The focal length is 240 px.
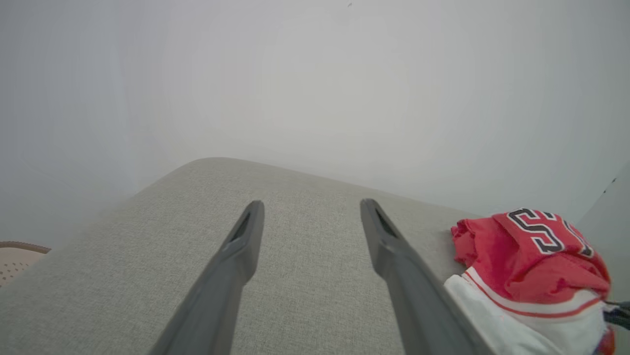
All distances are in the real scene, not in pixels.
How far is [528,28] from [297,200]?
0.614 m

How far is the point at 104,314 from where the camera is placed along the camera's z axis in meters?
0.205

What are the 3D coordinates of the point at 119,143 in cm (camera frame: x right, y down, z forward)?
(-61.0, -14.3, 73.5)

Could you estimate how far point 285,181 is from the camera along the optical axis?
46.9 centimetres

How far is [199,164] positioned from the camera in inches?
19.64

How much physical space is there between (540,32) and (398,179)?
44.1cm

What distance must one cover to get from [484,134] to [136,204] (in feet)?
2.451

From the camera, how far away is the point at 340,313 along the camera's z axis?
0.240 meters

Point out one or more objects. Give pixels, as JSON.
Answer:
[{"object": "garment", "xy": [531, 261]}]

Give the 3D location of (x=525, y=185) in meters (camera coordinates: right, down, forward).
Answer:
(0.574, -0.009, 0.635)

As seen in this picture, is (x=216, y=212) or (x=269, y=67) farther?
(x=269, y=67)

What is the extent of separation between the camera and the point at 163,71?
2.052 feet

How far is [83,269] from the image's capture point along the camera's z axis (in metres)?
0.242

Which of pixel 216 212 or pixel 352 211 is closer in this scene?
pixel 216 212

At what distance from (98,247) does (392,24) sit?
0.647m

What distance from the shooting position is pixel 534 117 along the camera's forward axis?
560mm

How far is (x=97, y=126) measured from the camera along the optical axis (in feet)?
2.152
